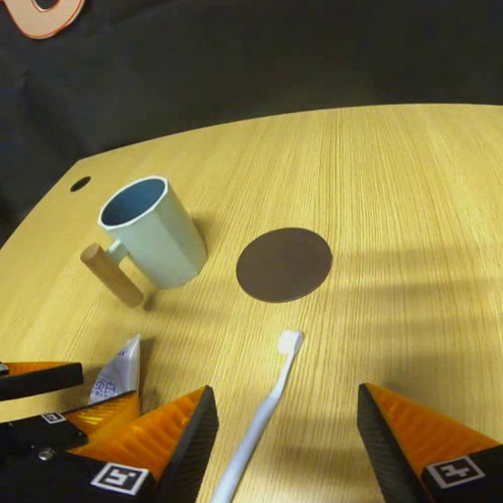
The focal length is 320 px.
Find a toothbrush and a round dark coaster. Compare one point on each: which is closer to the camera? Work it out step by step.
Toothbrush: pixel (257, 425), depth: about 20.6 cm
Round dark coaster: pixel (284, 264), depth: about 31.0 cm
Depths: 20.6 < 31.0
Closer to the camera: toothbrush
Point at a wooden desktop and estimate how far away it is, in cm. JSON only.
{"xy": [489, 283], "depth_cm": 24.1}
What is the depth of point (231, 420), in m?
0.216
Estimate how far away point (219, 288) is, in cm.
31.1
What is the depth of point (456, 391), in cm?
19.0
